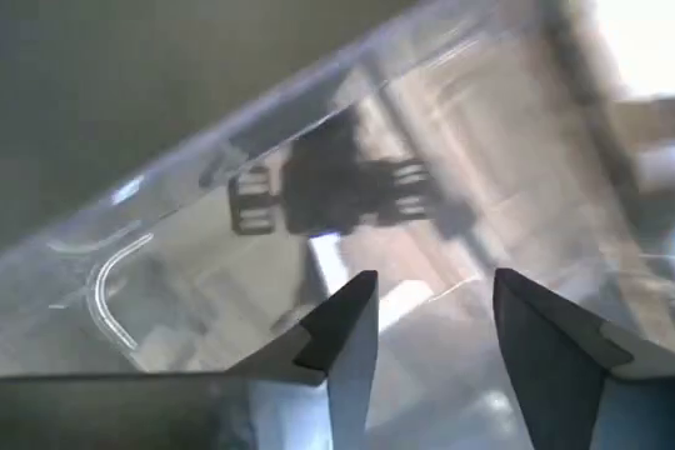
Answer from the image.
Prompt: How far must the jaws travel forward to reach the level of the pale battery seen at (333, 261), in mm? Leave out the unit.
Response: 90

Prompt: need to line the fingers up with the pale battery seen at (333, 261), which way, left or right?
Response: left

